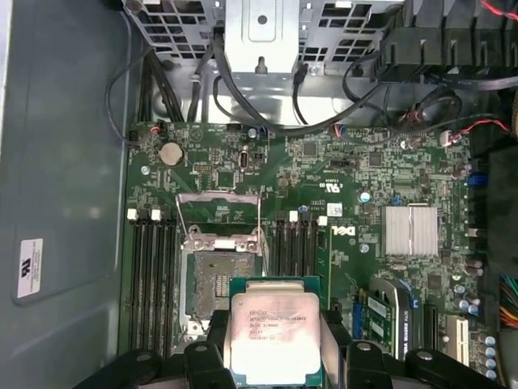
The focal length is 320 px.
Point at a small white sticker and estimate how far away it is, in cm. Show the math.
Pixel: (31, 247)
Endpoints: (28, 295), (32, 239)
Span in the image = sqrt((32 - 28)^2 + (295 - 239)^2) = 56 px
Actual span: about 3.0 cm
Distance = focal length * actual span / span in the image = 320 * 3.0 / 56 = 17.1 cm
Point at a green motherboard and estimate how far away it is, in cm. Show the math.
Pixel: (322, 190)
Endpoints: (124, 237), (467, 247)
Span in the image = sqrt((467 - 124)^2 + (247 - 237)^2) = 343 px
Actual span: about 30.0 cm
Distance = focal length * actual span / span in the image = 320 * 30.0 / 343 = 28.0 cm
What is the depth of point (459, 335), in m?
0.26
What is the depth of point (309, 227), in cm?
27.5
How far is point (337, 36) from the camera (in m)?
0.26
